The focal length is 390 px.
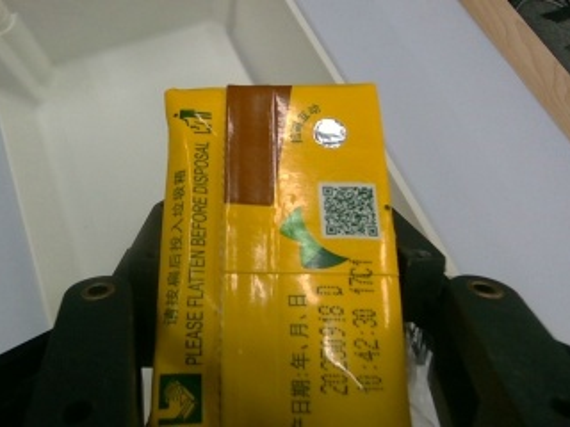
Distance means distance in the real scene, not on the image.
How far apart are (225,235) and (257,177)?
0.014 m

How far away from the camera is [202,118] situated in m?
0.082

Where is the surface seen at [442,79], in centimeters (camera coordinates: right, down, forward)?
(13.3, -11.5, 34.3)

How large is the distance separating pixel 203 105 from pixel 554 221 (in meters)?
0.313

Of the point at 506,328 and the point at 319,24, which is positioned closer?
the point at 506,328

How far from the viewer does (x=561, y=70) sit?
1.303 feet

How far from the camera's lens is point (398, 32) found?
1.170 feet

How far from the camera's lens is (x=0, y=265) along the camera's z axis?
24.5 centimetres

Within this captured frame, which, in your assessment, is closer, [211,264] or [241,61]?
[211,264]

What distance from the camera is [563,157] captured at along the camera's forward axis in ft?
1.080

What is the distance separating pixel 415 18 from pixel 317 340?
37.6cm

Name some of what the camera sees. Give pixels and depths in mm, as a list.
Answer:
- tray [91, 187]: 271 mm

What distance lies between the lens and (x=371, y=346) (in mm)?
70

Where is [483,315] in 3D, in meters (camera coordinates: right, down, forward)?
(0.033, 0.017, 0.068)

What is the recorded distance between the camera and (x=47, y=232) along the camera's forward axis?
0.241 metres

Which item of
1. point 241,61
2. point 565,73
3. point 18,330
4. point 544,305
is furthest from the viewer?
point 565,73

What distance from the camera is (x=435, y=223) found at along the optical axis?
0.966 ft

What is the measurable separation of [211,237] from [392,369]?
1.59 inches
